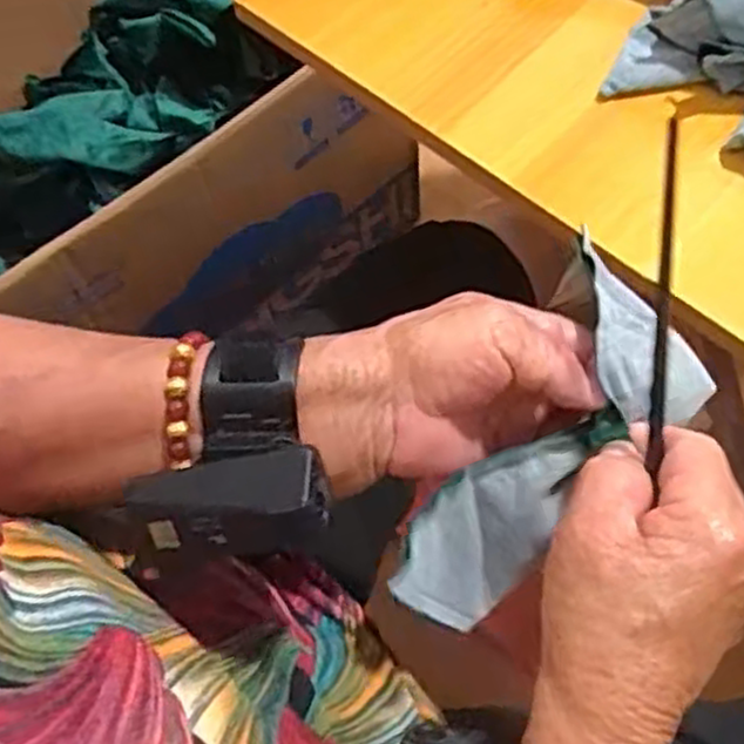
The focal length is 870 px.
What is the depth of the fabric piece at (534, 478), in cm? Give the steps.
Edges: (648, 304), (453, 630)
True size ≈ 15.2 cm
Size in pixels = √((648 - 453)² + (630 - 304)²) = 380 px
Distance = focal length × true size / size in pixels = 870 × 15.2 / 380 = 34.8 cm
